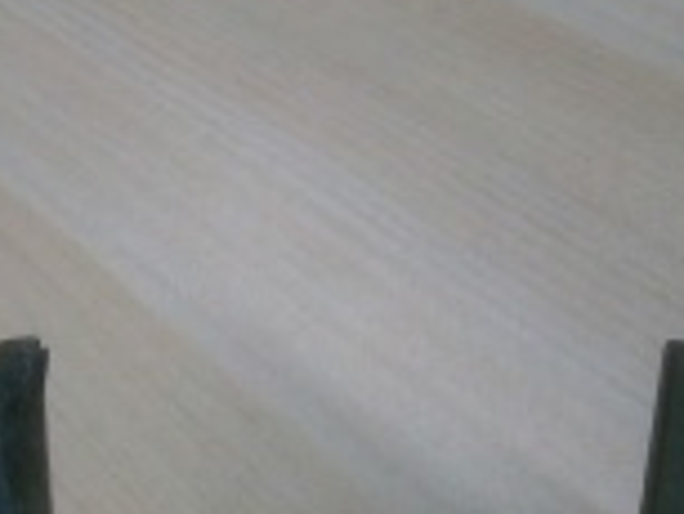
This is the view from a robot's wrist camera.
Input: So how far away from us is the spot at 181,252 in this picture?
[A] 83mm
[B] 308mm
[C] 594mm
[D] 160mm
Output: [D] 160mm
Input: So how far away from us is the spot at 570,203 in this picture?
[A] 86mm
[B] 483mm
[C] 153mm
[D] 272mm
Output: [C] 153mm
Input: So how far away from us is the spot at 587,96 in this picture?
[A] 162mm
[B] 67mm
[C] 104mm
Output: [A] 162mm
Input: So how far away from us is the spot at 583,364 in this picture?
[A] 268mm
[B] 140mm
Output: [B] 140mm
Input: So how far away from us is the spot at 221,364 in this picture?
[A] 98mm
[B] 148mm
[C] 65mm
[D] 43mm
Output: [B] 148mm
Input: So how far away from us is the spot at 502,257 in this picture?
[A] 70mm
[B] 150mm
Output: [B] 150mm
